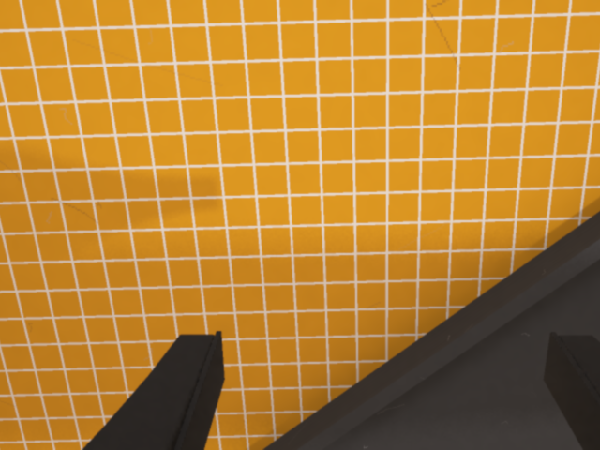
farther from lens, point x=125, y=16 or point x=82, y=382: point x=82, y=382
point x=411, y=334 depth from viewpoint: 25 cm
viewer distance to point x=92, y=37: 21 cm
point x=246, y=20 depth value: 21 cm
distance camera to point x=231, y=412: 27 cm
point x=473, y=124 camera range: 22 cm
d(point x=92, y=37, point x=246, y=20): 5 cm
